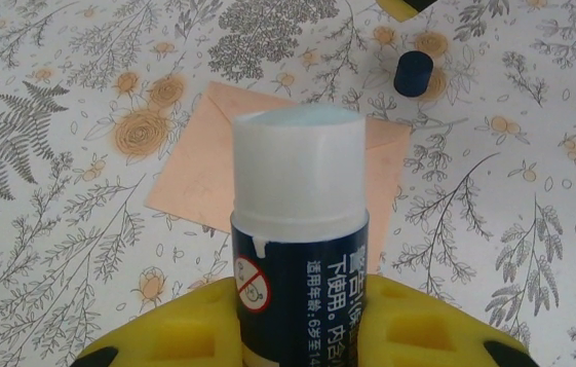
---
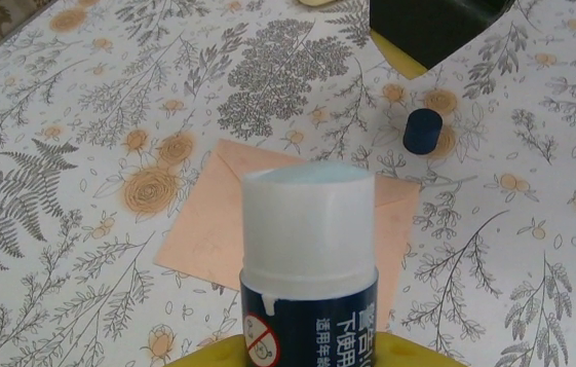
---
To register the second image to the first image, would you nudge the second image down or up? up
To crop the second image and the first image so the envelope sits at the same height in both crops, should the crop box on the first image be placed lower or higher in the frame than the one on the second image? higher
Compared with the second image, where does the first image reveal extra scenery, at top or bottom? bottom
